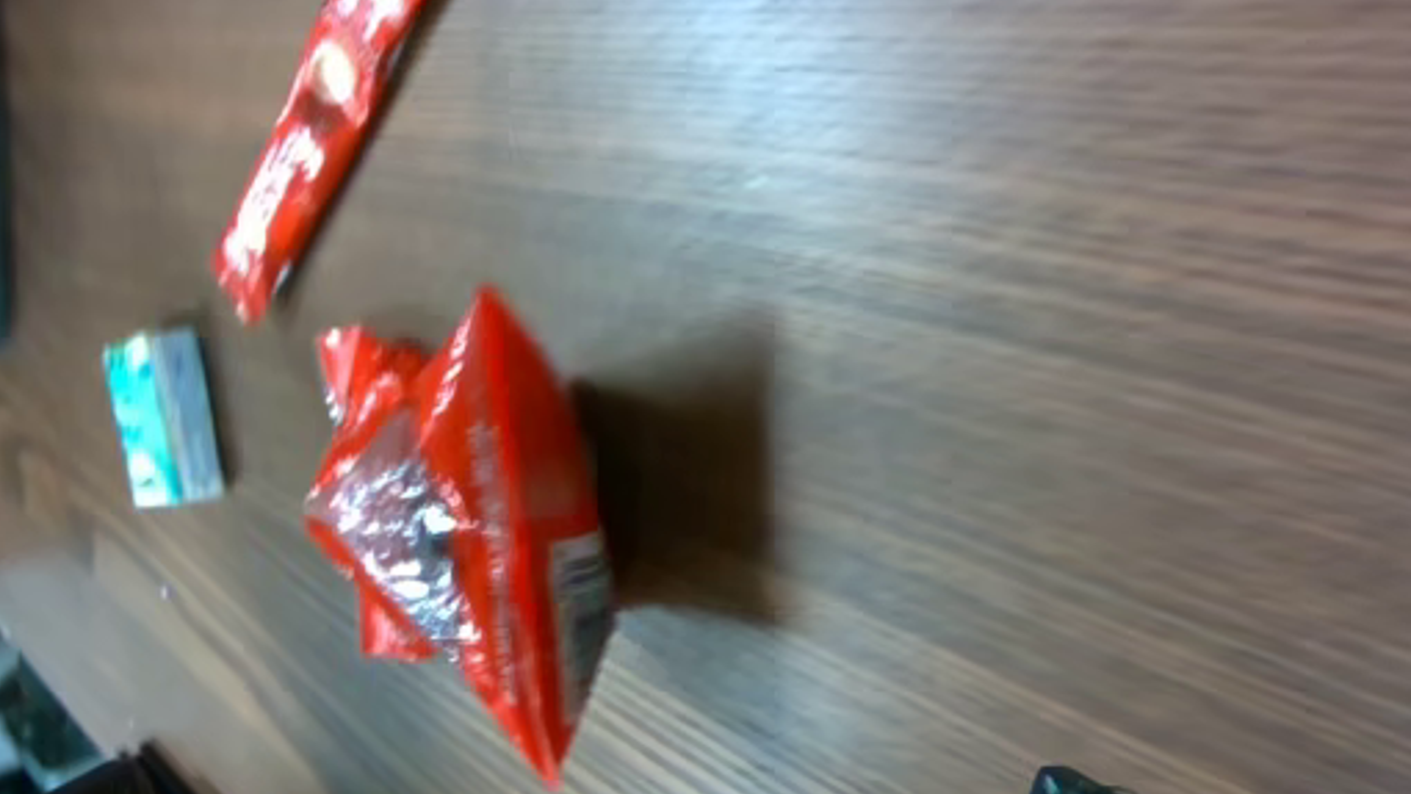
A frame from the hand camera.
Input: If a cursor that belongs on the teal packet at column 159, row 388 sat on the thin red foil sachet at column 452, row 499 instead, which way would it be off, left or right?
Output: right
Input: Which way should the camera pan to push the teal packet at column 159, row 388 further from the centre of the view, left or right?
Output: right
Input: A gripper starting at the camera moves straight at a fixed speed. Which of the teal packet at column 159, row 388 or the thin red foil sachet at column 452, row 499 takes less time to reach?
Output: the thin red foil sachet
